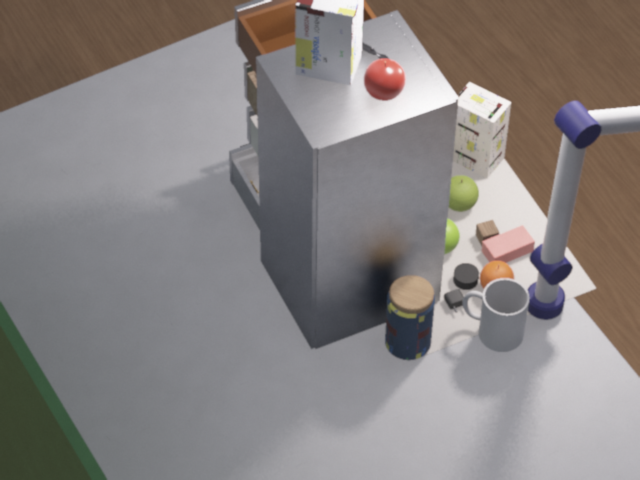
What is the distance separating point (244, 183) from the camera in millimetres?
3736

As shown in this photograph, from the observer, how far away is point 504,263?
143.91 inches

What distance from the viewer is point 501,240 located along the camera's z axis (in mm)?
3717

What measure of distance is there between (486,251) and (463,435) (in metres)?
0.399

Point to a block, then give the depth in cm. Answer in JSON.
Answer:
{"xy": [486, 231], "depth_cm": 372.8}

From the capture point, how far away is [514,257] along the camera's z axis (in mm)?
3723

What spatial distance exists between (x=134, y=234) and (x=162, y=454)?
494mm

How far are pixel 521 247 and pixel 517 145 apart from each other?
130.4cm

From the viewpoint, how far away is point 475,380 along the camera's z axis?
140.09 inches

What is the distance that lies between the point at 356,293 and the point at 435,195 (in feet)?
0.799

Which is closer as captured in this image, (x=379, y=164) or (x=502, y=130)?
(x=379, y=164)

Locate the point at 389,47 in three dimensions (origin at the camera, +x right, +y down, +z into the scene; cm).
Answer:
(11.5, -31.9, 331.4)

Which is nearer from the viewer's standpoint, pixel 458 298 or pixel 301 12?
pixel 301 12

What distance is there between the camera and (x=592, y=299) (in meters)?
4.685

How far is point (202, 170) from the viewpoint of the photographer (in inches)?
152.01

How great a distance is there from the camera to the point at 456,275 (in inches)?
144.76

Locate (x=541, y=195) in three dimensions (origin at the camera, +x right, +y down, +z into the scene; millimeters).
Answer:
(541, -109, 4883)

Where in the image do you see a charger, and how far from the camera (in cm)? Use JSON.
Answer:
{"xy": [454, 299], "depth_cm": 364.5}

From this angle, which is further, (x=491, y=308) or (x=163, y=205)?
(x=163, y=205)
